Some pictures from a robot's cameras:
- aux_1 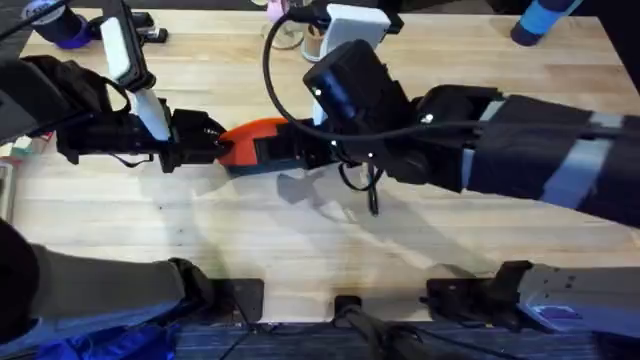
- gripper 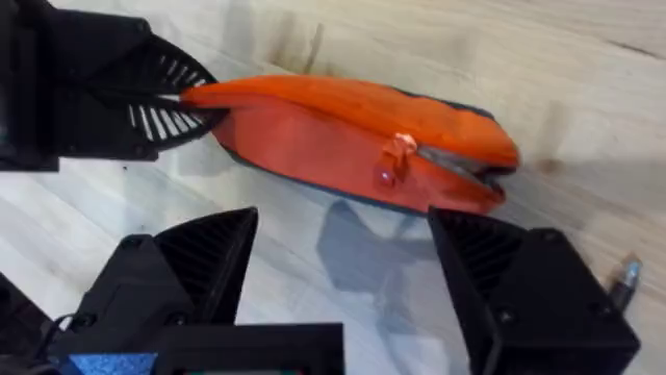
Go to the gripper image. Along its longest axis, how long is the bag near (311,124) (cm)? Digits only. 19.9
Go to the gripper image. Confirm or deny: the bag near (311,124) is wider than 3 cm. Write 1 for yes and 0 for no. 1
